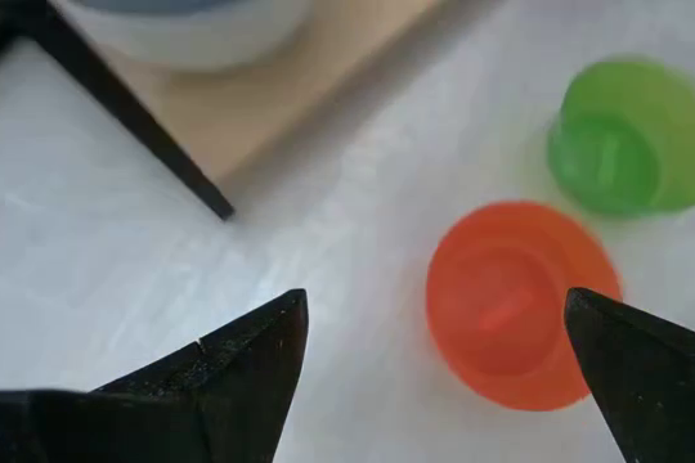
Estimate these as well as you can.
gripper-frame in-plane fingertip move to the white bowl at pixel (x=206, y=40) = left 10.2 centimetres / up 7.5 centimetres
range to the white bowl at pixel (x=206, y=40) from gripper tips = 17.3 centimetres
